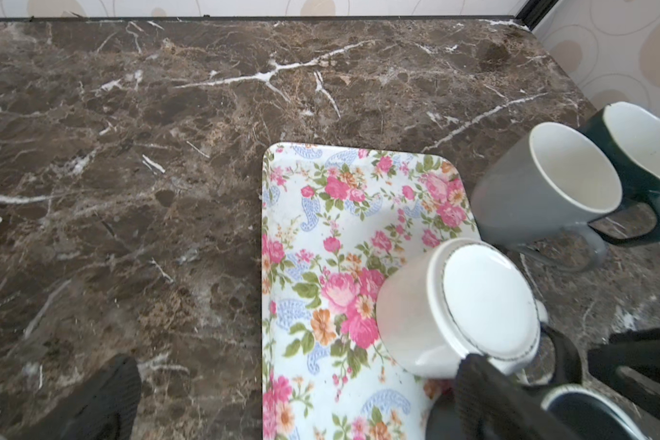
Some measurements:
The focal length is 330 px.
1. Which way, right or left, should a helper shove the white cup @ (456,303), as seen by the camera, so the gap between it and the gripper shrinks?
left
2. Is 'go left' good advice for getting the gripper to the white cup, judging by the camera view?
no
